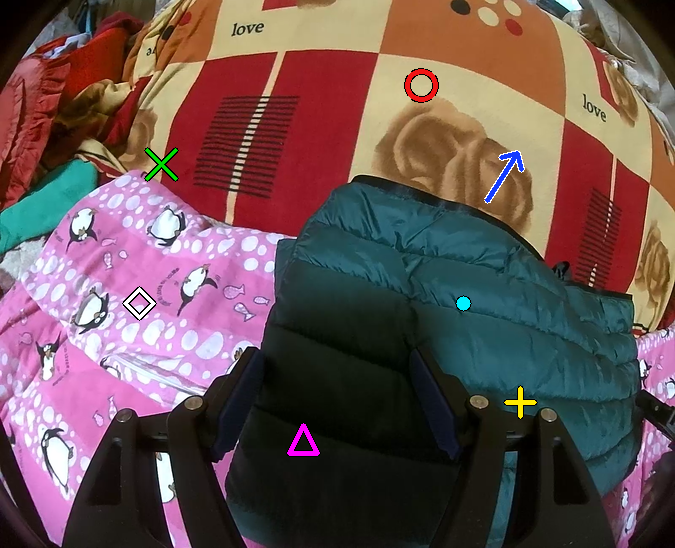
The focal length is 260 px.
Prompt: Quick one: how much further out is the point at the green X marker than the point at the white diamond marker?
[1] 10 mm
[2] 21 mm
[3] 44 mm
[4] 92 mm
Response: [4]

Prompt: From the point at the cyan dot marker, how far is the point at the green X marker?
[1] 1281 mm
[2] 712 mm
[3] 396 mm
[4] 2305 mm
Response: [3]

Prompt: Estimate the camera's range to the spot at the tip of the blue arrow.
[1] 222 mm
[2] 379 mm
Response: [1]

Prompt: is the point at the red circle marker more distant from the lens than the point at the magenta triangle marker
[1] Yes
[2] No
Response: [1]

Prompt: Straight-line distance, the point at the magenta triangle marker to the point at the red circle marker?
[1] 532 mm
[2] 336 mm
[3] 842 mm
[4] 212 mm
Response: [2]

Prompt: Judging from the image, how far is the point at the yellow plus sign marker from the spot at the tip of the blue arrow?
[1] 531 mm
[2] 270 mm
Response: [2]

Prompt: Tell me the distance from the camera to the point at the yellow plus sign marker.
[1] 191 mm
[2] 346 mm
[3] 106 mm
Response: [3]

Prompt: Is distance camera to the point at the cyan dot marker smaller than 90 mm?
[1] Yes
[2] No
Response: [2]

